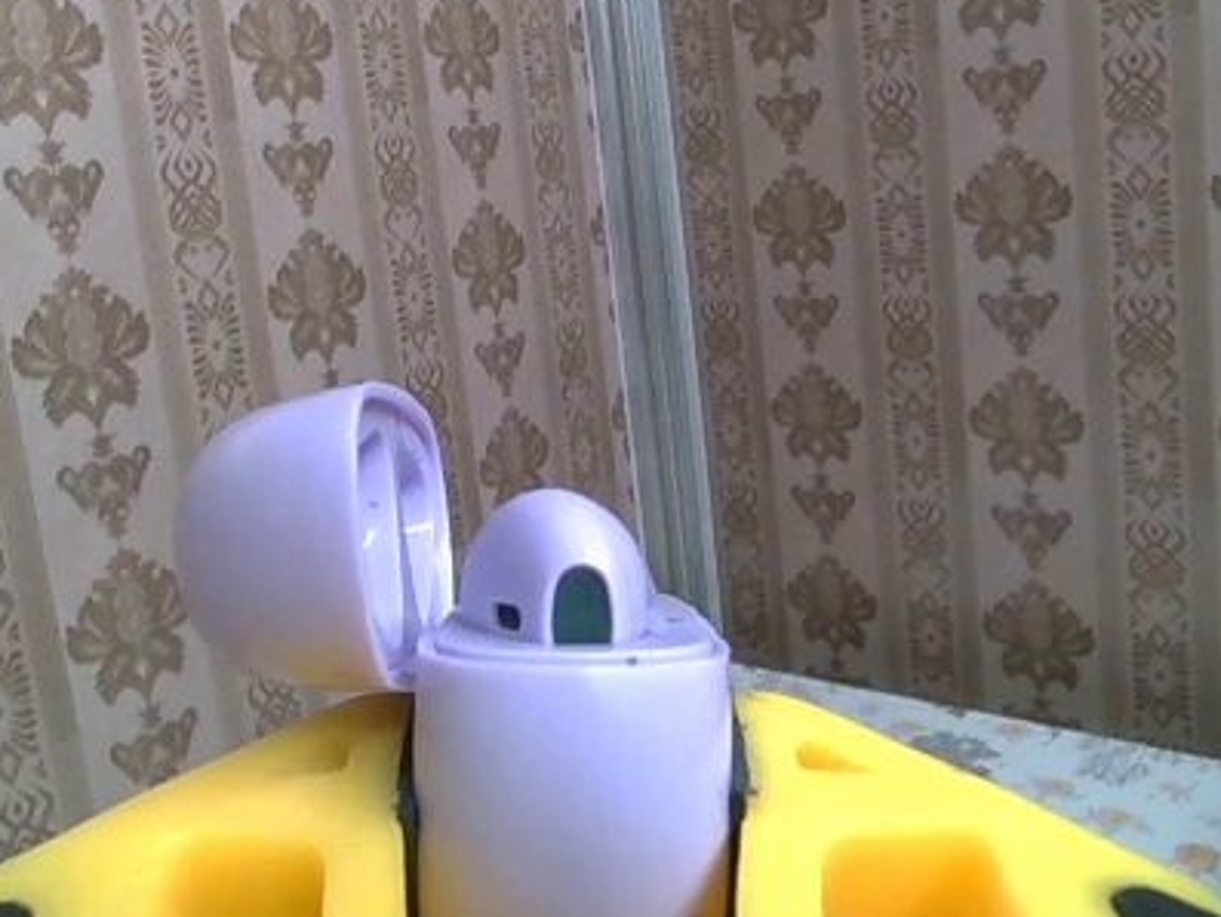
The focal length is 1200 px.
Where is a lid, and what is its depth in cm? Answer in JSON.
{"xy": [312, 546], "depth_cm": 7.5}
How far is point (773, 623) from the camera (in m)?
0.876
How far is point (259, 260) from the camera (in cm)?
62.6
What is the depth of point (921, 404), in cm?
77.0
